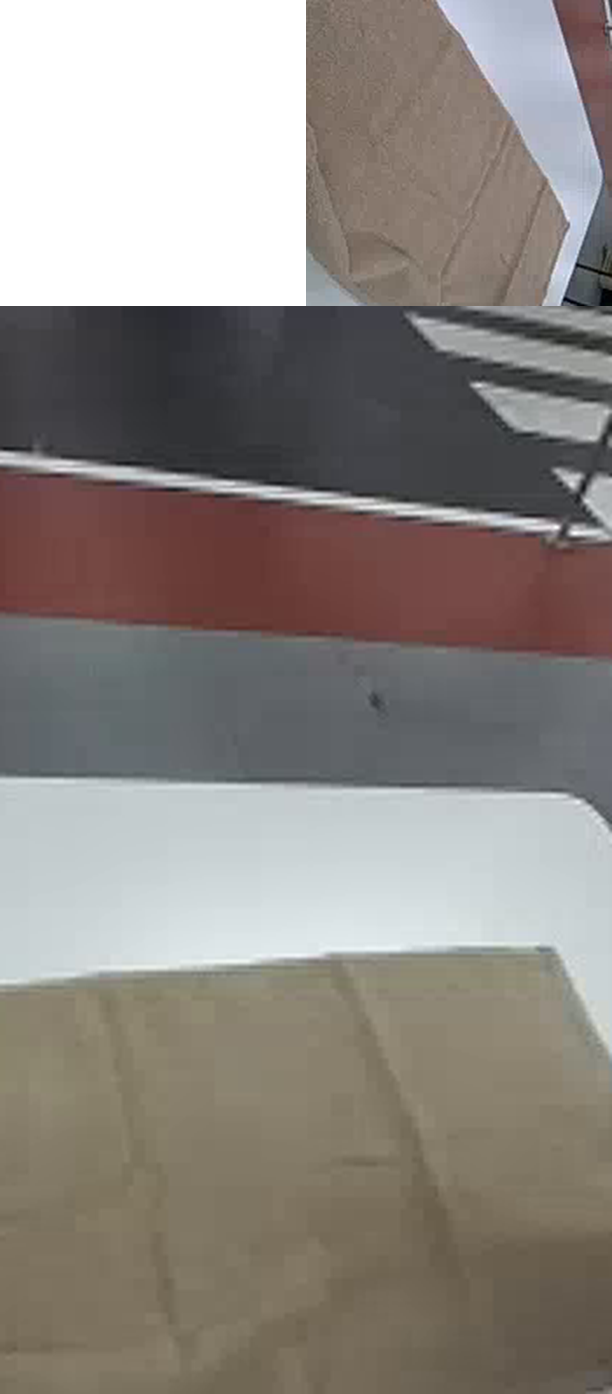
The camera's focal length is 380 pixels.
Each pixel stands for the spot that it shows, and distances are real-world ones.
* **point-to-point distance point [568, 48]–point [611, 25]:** 105 centimeters
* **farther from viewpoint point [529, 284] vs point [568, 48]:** point [568, 48]
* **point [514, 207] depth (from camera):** 61 centimeters
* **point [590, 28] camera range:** 326 centimeters
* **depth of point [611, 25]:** 370 centimeters
